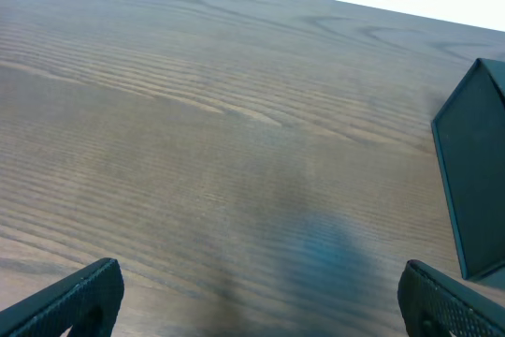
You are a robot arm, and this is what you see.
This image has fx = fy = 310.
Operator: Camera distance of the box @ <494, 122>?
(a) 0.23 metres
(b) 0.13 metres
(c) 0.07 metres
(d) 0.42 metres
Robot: a
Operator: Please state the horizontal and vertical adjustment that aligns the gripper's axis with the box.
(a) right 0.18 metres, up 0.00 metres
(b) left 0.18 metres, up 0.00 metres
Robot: a
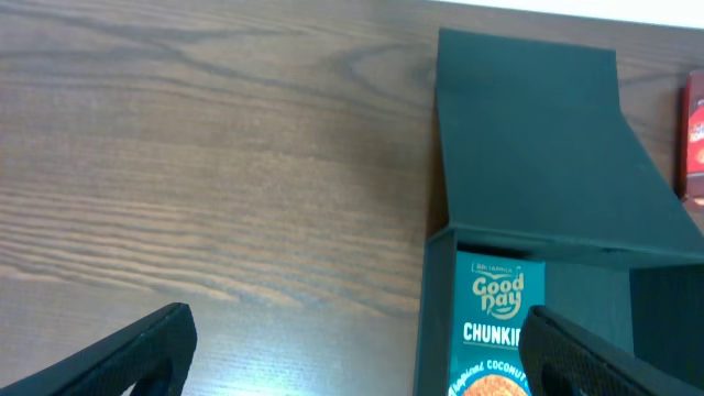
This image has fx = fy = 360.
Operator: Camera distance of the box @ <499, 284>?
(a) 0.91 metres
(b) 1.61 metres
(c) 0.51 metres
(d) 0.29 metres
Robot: d
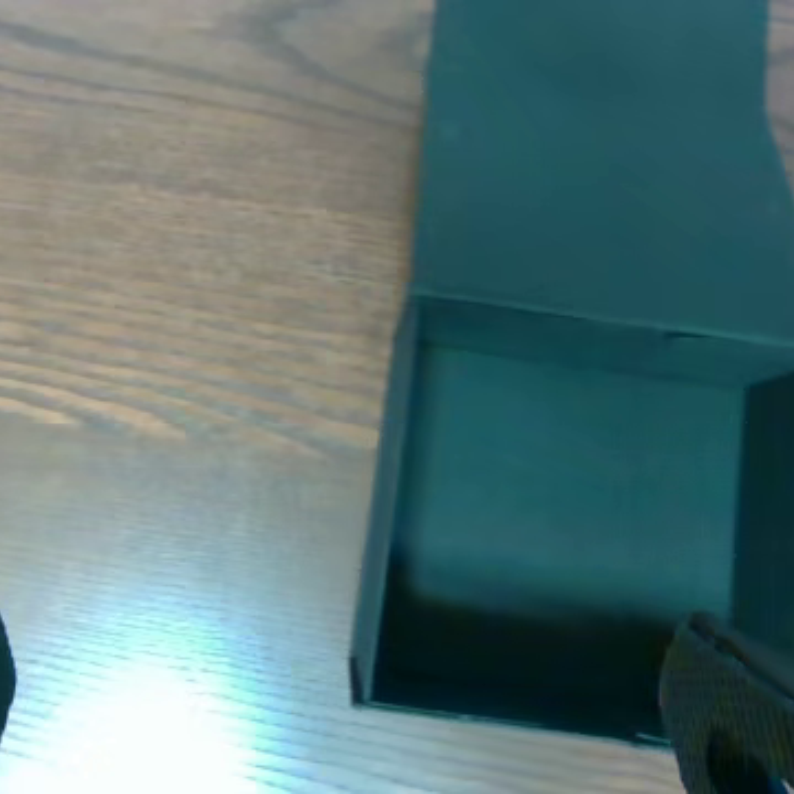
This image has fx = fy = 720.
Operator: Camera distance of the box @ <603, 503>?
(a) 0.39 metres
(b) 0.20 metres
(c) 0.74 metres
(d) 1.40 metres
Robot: a
